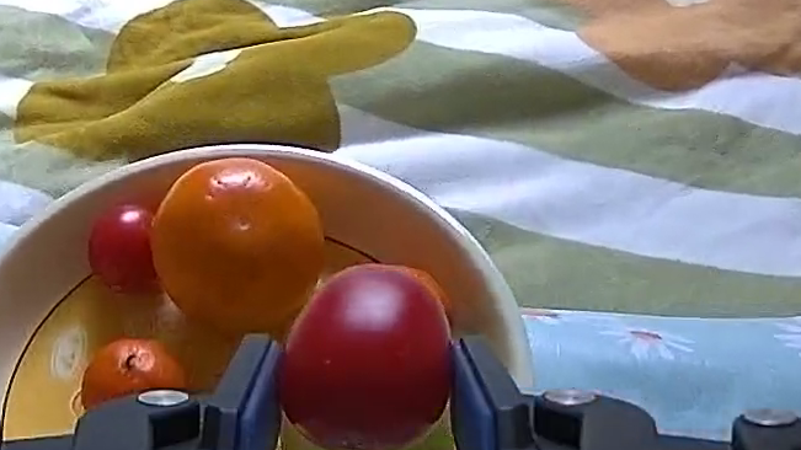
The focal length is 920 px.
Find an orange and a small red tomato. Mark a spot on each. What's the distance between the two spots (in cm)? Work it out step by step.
Orange: pixel (239, 241), depth ≈ 29.9 cm
Small red tomato: pixel (116, 241), depth ≈ 32.7 cm
Gap across the image ≈ 5.0 cm
Depth gap = 32.7 - 29.9 = 2.8 cm
Distance = √(gap across the image² + depth gap²) = √(5.0² + 2.8²) = 5.7 cm
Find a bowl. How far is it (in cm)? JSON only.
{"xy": [27, 325], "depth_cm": 32.1}
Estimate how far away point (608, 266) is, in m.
0.57
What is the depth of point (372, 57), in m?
0.68
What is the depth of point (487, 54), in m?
0.67
